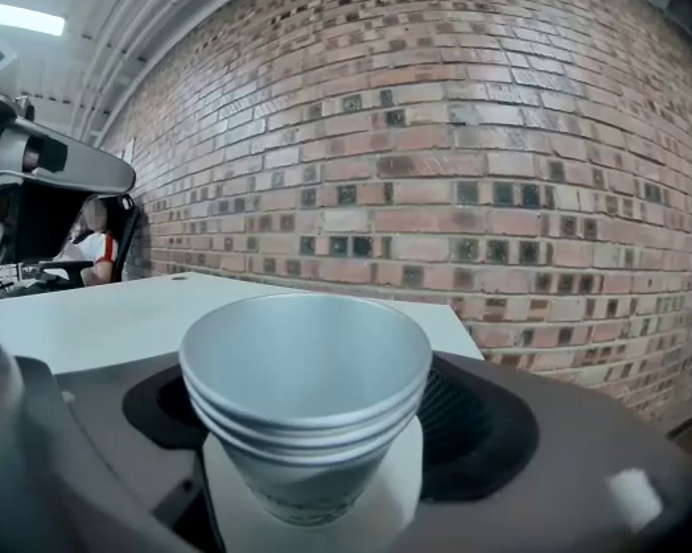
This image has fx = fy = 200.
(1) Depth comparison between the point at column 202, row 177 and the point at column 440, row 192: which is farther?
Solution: The point at column 202, row 177.
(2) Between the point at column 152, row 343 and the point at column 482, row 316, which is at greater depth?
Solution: The point at column 482, row 316.
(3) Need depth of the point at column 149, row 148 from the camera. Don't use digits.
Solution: Sixty-two centimetres.
